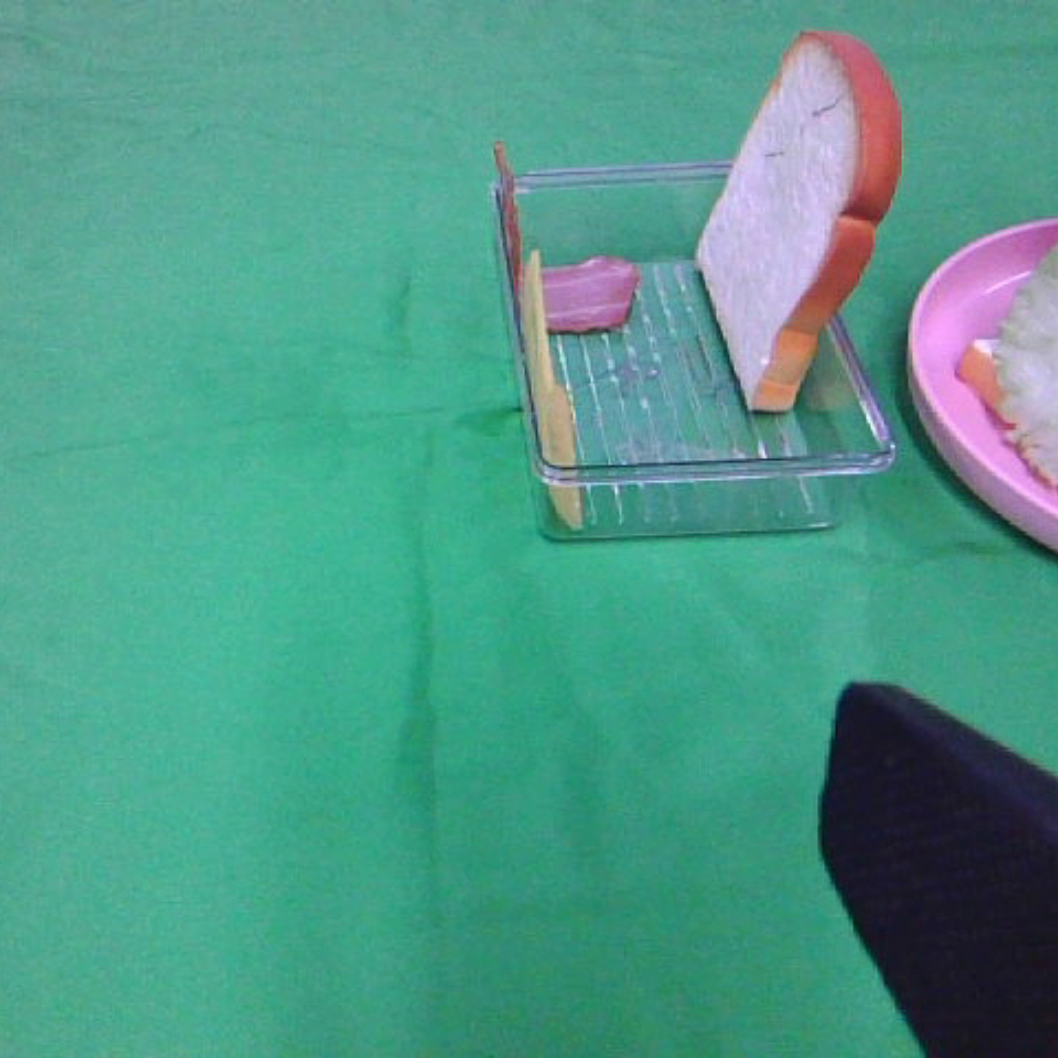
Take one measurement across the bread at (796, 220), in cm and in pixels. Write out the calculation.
Physical size ≈ 13.5 cm
Endpoints: (733, 363), (871, 52)
Size in the image = √((871 - 733)² + (363 - 52)²) = 340 px
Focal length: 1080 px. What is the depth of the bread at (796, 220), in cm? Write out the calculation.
Depth = focal length · physical size / size in the image = 1080 · 13.5 / 340 = 42.9 cm
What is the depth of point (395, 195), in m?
0.590
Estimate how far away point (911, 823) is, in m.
0.104
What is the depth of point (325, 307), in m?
0.534
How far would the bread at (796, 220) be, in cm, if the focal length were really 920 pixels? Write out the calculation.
Depth = focal length · physical size / size in the image = 920 · 13.5 / 340 = 36.5 cm
